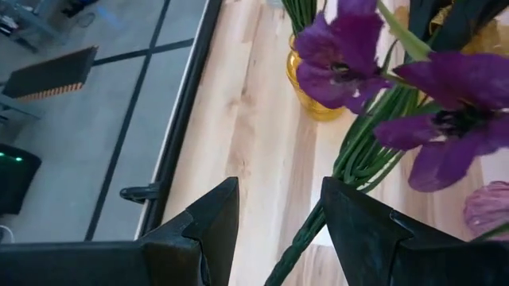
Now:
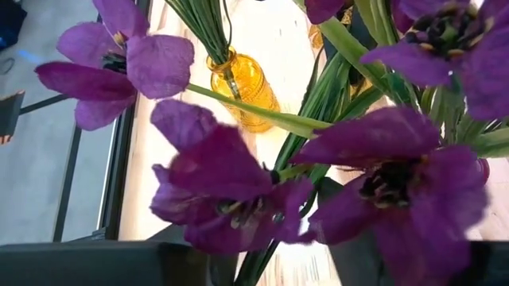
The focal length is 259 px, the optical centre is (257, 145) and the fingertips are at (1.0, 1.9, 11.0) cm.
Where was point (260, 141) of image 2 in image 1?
[321, 130]
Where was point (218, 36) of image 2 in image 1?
[310, 13]
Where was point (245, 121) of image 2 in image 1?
[310, 107]
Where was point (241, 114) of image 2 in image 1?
[308, 99]
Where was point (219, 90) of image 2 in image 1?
[293, 70]
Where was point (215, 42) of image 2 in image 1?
[305, 19]
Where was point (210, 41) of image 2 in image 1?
[300, 18]
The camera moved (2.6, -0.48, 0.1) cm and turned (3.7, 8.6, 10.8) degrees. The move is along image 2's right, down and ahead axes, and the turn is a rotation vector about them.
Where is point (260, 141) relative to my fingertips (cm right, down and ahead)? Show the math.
In image 1: (321, 130)
Lens distortion: small
Corrected for the turn = (321, 130) rotated by (-3.7, -8.6, -10.8) degrees = (279, 139)
Parallax in x = 279 - 260 = 19 px
Pixels from centre = 279 - 257 = 22 px
Depth = (focal length · move right - pixels from centre · move ahead) / parallax = (259 · 2.6 - 22 · 0.1) / 19 = (673.4 - 2.2) / 19 = 671.2 / 19 = 35.3 cm
Right of the camera = (x - centre x) · depth / focal length = (260 - 257) · 35.3 / 259 = 0.4 cm
Down from the camera = (y - centre y) · depth / focal length = (141 - 145) · 35.3 / 259 = -0.5 cm
From the fingertips = (right, down, depth) - fingertips = (0.4, -0.5, 35.3) - (1.0, 1.9, 11.0) = (-0.6, -2.4, 24.3) cm
Between the fingers? no
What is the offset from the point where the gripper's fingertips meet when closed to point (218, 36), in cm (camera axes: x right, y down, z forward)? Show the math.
In image 1: (310, 13)
Lens distortion: small
Corrected for the turn = (310, 13) rotated by (-3.7, -8.6, -10.8) degrees = (247, 31)
Parallax in x = 247 - 218 = 29 px
Pixels from centre = 247 - 257 = -10 px
Depth = (focal length · move right - pixels from centre · move ahead) / parallax = (259 · 2.6 - (-10) · 0.1) / 29 = (673.4 - (-1)) / 29 = 674.4 / 29 = 23.3 cm
Right of the camera = (x - centre x) · depth / focal length = (218 - 257) · 23.3 / 259 = -3.5 cm
Down from the camera = (y - centre y) · depth / focal length = (36 - 145) · 23.3 / 259 = -9.8 cm
From the fingertips = (right, down, depth) - fingertips = (-3.5, -9.8, 23.3) - (1.0, 1.9, 11.0) = (-4.5, -11.7, 12.3) cm
Between the fingers? no
